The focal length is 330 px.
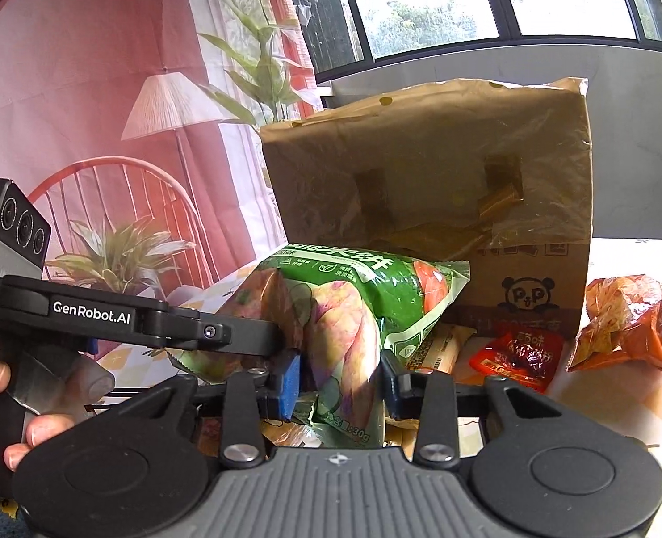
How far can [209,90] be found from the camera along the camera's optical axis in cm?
59.6

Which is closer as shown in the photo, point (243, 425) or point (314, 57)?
point (243, 425)

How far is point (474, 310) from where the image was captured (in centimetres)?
27.9

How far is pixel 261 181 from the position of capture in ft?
2.431

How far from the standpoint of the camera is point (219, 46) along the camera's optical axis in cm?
59.7

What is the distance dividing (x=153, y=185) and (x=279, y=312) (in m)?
0.507

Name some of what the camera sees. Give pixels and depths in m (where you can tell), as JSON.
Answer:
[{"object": "red packet", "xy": [517, 351], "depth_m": 0.240}, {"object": "crumpled orange bag", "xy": [631, 324]}, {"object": "beige packet", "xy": [439, 346], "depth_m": 0.253}]

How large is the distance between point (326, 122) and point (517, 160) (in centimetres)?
15.8

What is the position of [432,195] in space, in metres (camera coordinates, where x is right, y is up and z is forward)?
(0.080, 0.058, 0.252)

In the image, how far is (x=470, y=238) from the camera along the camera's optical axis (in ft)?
0.822

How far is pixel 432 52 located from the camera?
129.0 cm

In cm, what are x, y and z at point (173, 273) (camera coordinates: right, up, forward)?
(-29.3, -0.8, 57.5)

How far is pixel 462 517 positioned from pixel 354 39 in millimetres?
1912

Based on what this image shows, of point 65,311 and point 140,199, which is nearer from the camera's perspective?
point 65,311

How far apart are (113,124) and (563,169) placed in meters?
0.623

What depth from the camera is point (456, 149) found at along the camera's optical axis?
0.733 ft

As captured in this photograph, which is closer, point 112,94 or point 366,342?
point 366,342

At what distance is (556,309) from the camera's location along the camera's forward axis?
0.775 ft
